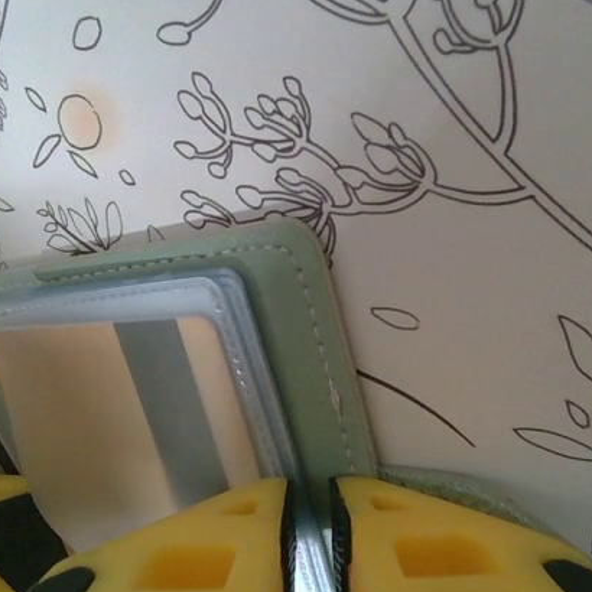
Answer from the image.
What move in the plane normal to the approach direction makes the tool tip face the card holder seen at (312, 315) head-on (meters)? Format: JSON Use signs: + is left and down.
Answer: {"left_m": 0.001, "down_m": -0.033}
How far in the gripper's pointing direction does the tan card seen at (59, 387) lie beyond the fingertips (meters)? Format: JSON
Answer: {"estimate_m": 0.015}
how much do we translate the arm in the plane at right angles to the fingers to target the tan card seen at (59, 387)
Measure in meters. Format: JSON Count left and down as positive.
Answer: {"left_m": 0.046, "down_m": -0.012}
